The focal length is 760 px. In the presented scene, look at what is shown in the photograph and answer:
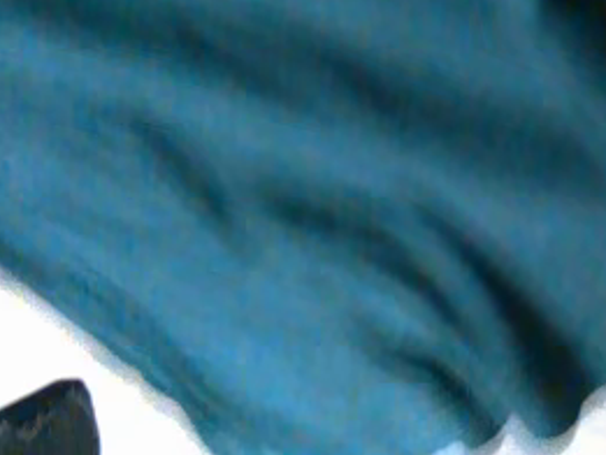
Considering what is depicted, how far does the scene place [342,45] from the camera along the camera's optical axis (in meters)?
0.20

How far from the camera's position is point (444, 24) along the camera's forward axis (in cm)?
18.5

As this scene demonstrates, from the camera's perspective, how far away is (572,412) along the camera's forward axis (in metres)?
0.24

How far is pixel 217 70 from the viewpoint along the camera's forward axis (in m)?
0.23

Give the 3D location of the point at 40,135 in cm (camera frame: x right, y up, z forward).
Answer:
(-8.6, 3.2, 27.6)

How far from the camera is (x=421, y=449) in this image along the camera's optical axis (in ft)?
0.94

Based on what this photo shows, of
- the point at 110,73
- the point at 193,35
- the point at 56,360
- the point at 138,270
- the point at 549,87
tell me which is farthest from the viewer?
the point at 56,360

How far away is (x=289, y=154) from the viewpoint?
0.761 feet

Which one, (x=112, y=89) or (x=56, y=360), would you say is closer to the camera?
(x=112, y=89)

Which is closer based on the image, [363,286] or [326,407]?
[363,286]

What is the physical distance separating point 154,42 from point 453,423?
163 millimetres

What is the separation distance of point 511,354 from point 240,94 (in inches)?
4.62

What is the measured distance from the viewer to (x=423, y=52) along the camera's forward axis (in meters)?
0.19

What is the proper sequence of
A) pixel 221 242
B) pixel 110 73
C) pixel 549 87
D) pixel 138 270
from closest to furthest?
pixel 549 87
pixel 110 73
pixel 221 242
pixel 138 270

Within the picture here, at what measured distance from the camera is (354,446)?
0.30 m

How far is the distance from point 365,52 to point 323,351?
4.76 inches

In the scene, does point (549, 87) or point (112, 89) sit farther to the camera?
point (112, 89)

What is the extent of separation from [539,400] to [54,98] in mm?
187

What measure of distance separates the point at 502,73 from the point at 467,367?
0.11 m

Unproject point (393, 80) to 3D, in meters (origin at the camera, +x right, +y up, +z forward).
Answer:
(0.025, 0.040, 0.201)

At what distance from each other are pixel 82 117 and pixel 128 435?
6.61 inches

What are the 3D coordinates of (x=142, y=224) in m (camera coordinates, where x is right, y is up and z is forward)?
(-0.053, 0.002, 0.280)

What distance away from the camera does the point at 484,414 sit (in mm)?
261
